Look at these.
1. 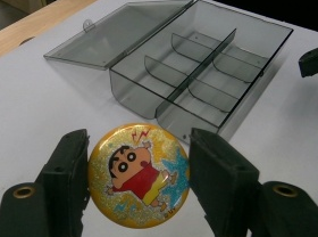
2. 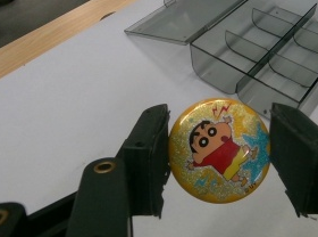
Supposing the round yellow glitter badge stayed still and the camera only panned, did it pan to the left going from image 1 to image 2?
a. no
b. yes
b

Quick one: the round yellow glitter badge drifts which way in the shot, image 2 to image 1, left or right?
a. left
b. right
a

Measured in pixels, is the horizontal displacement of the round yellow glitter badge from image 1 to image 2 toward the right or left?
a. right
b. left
a

